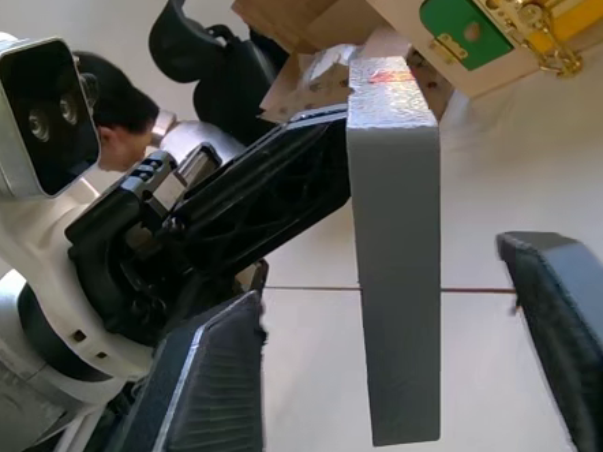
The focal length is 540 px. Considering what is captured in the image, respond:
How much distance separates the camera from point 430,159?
9.1 centimetres

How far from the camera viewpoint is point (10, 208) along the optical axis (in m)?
0.158

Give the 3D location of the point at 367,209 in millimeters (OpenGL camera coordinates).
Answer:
(12, 3, -98)

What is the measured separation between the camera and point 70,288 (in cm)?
16.3

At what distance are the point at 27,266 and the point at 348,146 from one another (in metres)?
0.111

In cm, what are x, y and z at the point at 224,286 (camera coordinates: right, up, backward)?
(-2.3, -1.8, -16.4)

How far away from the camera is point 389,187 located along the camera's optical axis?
9.5cm

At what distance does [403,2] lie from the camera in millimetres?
418

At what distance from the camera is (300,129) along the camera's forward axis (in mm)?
143

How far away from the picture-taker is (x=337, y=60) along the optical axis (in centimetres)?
50.7

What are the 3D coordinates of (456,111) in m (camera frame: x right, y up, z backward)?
(0.140, 0.104, -0.480)

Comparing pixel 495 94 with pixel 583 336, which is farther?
pixel 495 94

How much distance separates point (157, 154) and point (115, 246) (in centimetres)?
3.8

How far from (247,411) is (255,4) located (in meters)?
0.652

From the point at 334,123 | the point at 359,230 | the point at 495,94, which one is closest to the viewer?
the point at 359,230

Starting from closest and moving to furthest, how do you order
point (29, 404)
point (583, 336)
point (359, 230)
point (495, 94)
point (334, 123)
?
point (583, 336), point (359, 230), point (334, 123), point (29, 404), point (495, 94)

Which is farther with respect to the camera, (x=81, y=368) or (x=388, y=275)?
(x=81, y=368)

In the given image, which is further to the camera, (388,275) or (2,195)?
(2,195)

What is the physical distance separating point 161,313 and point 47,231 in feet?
0.138

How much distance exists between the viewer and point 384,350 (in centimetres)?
10.7

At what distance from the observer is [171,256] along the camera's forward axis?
0.159 m

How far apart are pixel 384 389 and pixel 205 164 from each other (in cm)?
10.7
